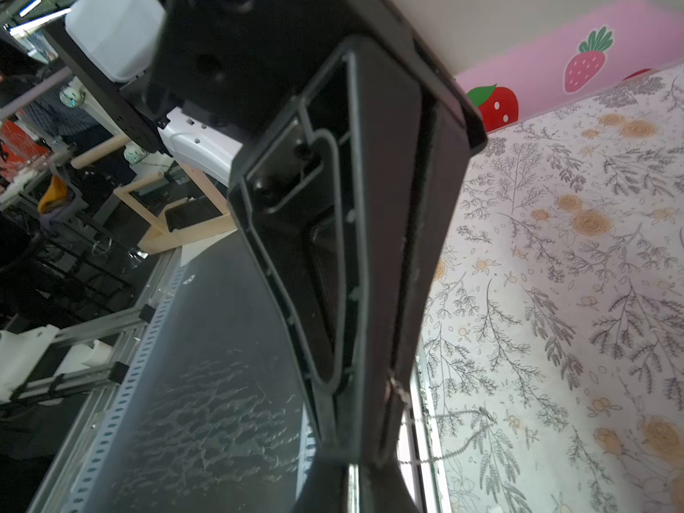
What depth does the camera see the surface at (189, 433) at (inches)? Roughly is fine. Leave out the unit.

16

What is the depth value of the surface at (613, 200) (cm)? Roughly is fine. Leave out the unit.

36

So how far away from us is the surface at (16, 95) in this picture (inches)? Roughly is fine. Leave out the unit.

21

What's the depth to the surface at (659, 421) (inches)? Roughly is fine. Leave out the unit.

9

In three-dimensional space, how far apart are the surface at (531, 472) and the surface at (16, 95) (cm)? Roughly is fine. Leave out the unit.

93

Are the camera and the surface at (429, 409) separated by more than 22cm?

Yes

